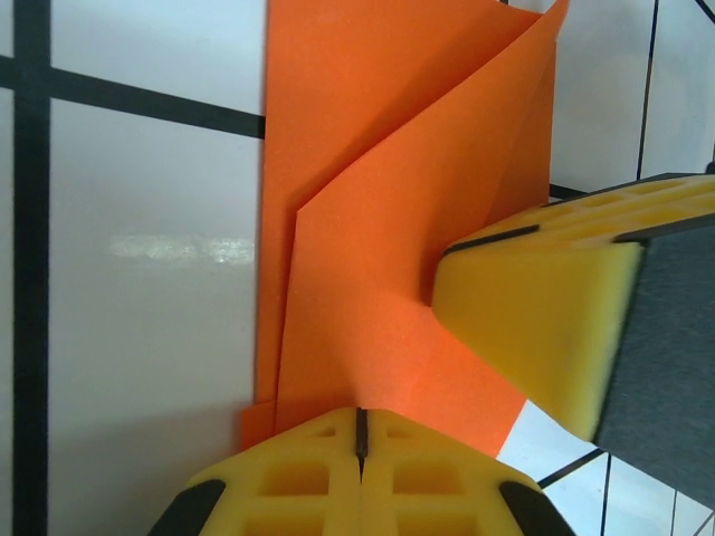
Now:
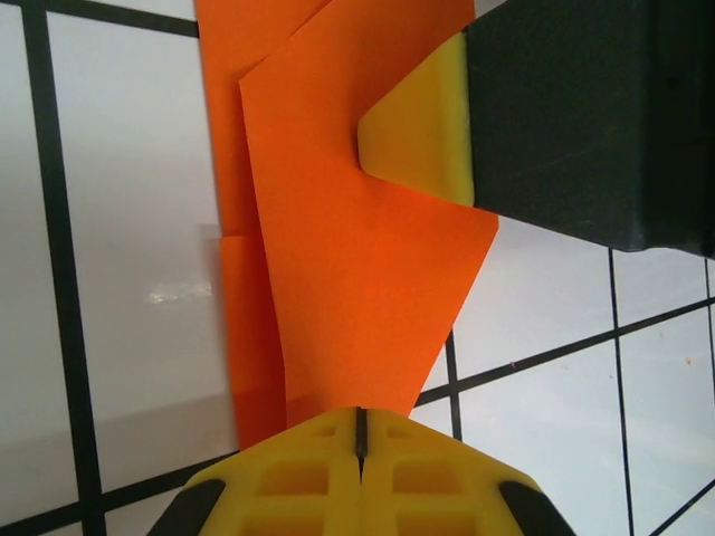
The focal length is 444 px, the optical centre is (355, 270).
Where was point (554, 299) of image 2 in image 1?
hidden
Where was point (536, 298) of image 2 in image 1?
[551, 420]
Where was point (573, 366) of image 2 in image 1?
[570, 485]
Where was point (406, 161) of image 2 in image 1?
[482, 325]
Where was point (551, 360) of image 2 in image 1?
[553, 482]
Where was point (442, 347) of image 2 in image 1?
hidden
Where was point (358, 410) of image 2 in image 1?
on the gripper
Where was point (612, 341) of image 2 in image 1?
[606, 453]
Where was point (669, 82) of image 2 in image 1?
out of view
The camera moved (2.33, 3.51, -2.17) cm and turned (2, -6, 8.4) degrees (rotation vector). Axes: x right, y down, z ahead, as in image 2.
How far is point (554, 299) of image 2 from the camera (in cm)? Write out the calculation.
Same point in image 1: hidden, so can't triangulate
Depth ≈ 17.0 cm
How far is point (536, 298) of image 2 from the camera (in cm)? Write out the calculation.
Same point in image 1: (551, 420)
Lens distortion: small
Without the rotation = (551, 420) rotated by (-2, 6, -8.4) degrees = (635, 411)
Parallax in y = 411 − 298 = 113 px
Pixels from centre = 411 − 270 = 141 px
Depth = (focal length × move down − pixels from centre × move ahead) / parallax = (444 × 3.51 − 141 × (-2.17)) / 113 = (1558.44 − (-305.97)) / 113 = 1864.41 / 113 = 16.5 cm
